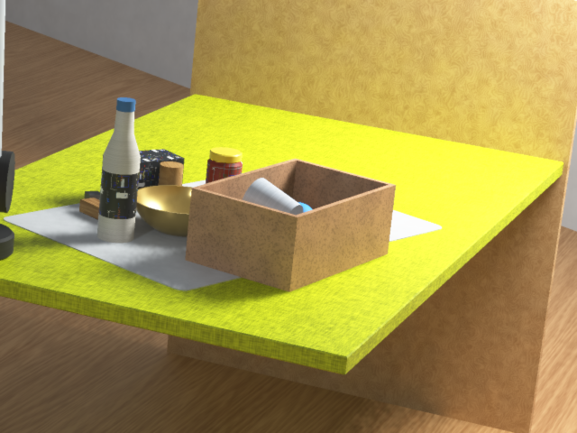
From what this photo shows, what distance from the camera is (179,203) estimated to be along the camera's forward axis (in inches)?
129.04

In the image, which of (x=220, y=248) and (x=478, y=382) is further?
(x=478, y=382)

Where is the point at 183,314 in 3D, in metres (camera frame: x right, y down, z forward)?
(-0.154, 0.143, 2.818)

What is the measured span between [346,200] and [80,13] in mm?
4631

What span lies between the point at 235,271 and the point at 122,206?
8.99 inches

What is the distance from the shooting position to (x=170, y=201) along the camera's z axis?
3275mm

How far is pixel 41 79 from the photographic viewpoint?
6.946 meters

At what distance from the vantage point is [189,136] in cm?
385.0

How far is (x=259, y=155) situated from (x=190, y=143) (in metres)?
0.142

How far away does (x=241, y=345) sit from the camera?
2.770 meters

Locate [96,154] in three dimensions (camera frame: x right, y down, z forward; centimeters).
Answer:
(-36.2, -11.7, 364.1)

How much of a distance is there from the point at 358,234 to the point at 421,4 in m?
1.019

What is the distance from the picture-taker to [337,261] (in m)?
3.068

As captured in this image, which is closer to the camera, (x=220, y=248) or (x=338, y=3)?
(x=220, y=248)

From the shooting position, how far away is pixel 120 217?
10.178ft

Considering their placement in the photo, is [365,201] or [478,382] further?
[478,382]

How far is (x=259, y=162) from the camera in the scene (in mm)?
3707

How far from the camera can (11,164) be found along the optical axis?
295.8cm

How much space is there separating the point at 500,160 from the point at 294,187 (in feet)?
2.555

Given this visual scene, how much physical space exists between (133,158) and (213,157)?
0.297 meters

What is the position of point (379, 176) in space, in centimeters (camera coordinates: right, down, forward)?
(17.4, -7.7, 370.1)
